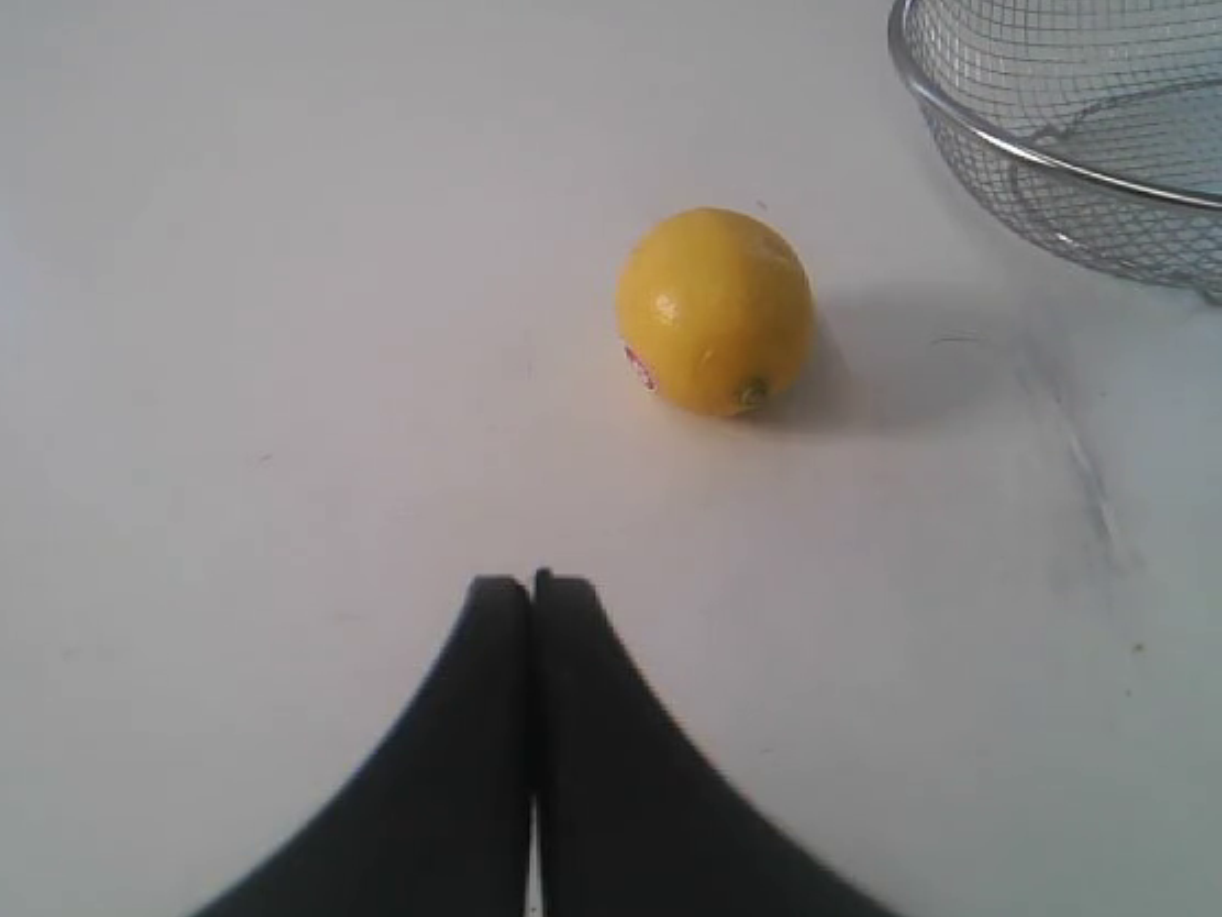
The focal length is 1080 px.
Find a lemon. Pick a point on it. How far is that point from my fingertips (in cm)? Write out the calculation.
Where the fingertips would meet: at (531, 654), depth ~ 12.0 cm
Lemon: at (717, 317), depth ~ 28.8 cm
Forward = object depth - fingertip depth = 28.8 - 12.0 = 16.8 cm
Right of the fingertips ~ 5.2 cm
Down from the fingertips ~ -4.5 cm
Straight-line distance = sqrt(forward**2 + right**2 + down**2) = sqrt(16.8**2 + 5.2**2 + (-4.5)**2) = 18.2 cm
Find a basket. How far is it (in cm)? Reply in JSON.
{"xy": [1053, 47], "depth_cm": 43.9}
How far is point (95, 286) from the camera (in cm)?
39.8
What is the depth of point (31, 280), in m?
0.405
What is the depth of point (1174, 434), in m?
0.302
